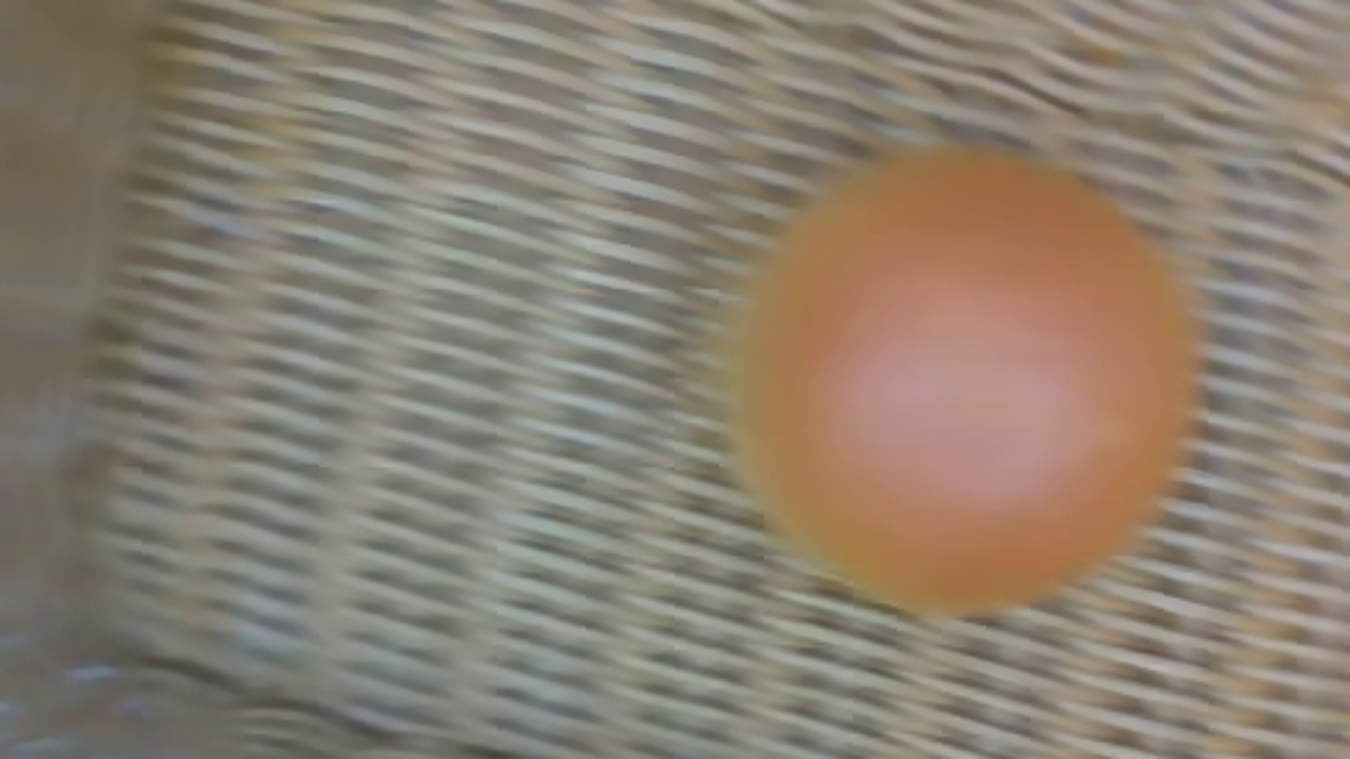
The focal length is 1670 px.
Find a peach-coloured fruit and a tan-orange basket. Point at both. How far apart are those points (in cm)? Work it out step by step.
Peach-coloured fruit: pixel (962, 379), depth ~ 23.2 cm
Tan-orange basket: pixel (331, 574), depth ~ 27.1 cm
Gap across the image ~ 9.4 cm
Depth gap = 27.1 - 23.2 = 3.9 cm
Total distance = sqrt(gap across the image**2 + depth gap**2) = sqrt(9.4**2 + 3.9**2) = 10.2 cm
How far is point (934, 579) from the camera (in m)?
0.245
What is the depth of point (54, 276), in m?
0.246
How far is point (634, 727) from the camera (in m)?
0.276
